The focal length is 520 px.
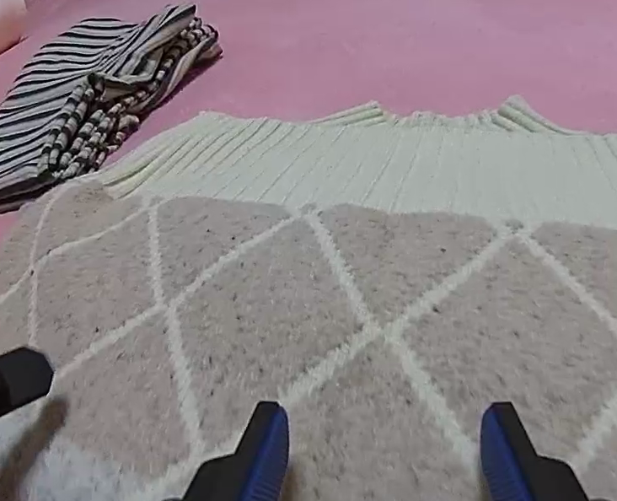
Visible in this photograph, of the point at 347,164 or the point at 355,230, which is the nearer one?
the point at 355,230

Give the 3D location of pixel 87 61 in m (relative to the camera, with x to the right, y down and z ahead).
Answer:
(-0.241, -0.200, 0.491)

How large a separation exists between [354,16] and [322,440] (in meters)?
0.477

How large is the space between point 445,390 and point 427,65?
300 mm

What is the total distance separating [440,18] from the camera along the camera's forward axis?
45.2cm

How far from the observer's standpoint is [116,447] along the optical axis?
0.151m

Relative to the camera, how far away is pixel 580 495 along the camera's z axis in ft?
0.240

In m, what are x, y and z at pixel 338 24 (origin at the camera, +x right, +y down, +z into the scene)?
(0.025, -0.229, 0.491)

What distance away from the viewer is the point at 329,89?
372mm

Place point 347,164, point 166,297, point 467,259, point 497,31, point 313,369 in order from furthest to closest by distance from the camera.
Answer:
point 497,31, point 347,164, point 166,297, point 467,259, point 313,369

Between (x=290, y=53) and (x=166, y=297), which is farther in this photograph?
(x=290, y=53)

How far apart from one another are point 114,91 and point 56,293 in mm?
226

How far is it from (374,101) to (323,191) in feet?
0.384

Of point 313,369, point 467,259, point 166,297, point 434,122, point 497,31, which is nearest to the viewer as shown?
point 313,369

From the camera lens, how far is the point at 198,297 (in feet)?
0.639

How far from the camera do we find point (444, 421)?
133 millimetres

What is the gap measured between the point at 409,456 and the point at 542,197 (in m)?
0.134

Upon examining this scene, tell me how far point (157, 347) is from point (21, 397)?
5.5cm

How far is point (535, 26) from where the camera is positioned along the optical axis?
16.05 inches

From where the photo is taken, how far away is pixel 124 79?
15.51 inches

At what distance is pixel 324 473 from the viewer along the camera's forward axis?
130 mm

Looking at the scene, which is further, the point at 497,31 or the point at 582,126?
the point at 497,31

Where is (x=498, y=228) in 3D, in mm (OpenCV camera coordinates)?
(73, -9, 191)
